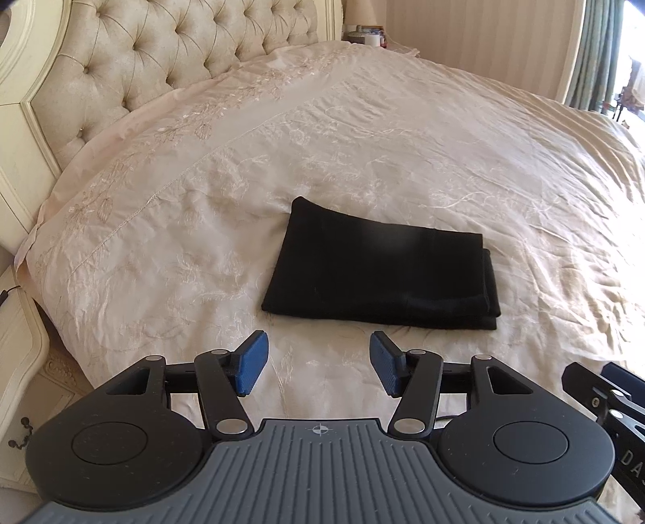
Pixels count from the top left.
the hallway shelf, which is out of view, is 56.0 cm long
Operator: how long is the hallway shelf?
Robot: 56.0 cm long
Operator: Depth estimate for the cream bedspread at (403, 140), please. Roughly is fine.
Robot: 64 cm
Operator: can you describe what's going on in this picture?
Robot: a folded black cloth is lying on a bed with a pale, shiny bedspread and a tufted headboard. dark robot gripper parts with blue tips reach in from the bottom edge, and there's a curtain by a bright window at the top right.
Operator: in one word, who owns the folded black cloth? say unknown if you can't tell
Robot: unknown
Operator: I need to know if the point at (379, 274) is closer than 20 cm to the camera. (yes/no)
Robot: no
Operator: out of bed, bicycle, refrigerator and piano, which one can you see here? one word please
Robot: bed
